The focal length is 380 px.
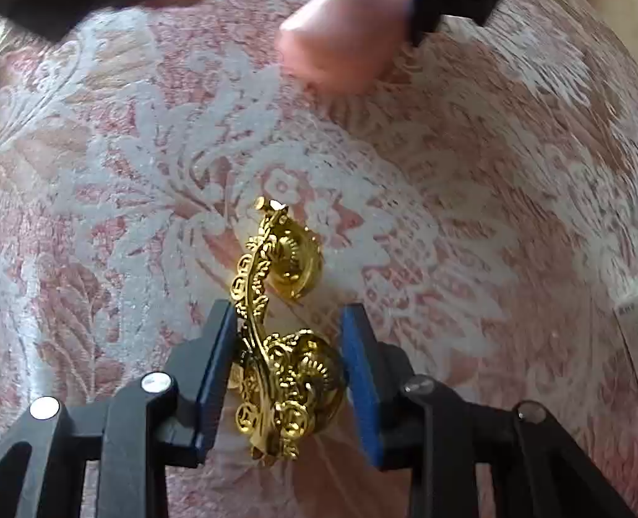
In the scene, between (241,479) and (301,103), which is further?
(301,103)

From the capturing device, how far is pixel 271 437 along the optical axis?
9.5cm

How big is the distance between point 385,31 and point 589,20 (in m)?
0.367

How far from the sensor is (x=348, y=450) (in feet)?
0.354

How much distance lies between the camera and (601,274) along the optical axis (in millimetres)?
157

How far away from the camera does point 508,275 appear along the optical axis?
0.461ft

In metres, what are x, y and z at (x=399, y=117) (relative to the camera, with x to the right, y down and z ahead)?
(0.036, -0.062, 0.157)

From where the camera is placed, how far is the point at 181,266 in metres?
0.115

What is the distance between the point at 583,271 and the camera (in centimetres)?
15.4

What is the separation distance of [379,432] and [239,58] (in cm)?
15.3

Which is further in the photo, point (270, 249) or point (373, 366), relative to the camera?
point (270, 249)

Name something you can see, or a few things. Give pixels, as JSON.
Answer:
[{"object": "cloth", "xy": [99, 178]}, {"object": "gold filigree ornament", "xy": [293, 369]}, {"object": "table", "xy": [613, 92]}]

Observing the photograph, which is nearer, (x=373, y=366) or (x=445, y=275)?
(x=373, y=366)

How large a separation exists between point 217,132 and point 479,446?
0.429ft

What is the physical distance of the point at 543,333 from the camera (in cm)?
13.5

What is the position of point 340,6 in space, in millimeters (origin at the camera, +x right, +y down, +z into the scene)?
(12, -115, 146)

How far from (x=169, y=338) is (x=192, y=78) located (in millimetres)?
105

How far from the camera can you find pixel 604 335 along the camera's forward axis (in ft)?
0.473
